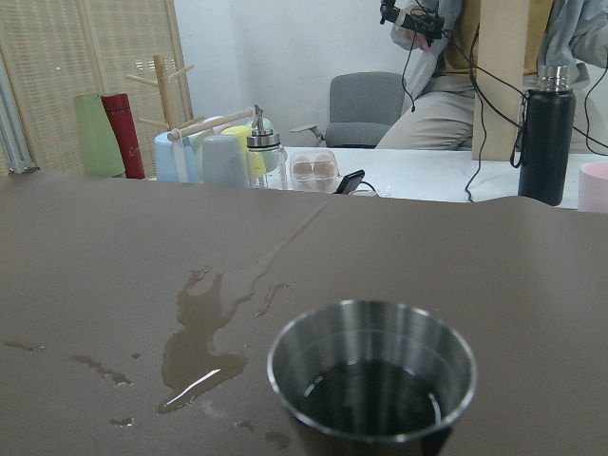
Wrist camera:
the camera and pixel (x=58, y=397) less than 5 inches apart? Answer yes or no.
No.
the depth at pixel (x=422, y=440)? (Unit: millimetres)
84 millimetres.
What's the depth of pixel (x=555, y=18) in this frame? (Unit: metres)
1.268 metres.
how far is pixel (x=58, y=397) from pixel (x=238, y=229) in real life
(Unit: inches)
10.2 inches.
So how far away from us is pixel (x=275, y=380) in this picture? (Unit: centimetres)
10.0 centimetres.
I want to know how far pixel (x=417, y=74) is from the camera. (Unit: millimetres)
1454 millimetres.
